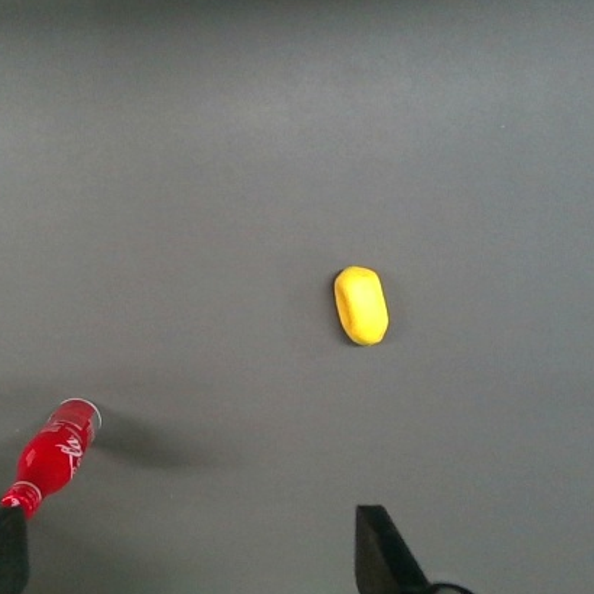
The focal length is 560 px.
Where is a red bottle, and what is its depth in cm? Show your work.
Position in the image: (49, 461)
Endpoints: (27, 443), (75, 469)
Apparent size = √((75 - 27)² + (469 - 443)²) = 55 px
Physical size ≈ 5.1 cm
Depth = focal length × physical size / apparent size = 560 × 5.1 / 55 = 51.9 cm
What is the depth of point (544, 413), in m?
0.622
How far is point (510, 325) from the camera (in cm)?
59.9
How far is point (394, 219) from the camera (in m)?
0.575
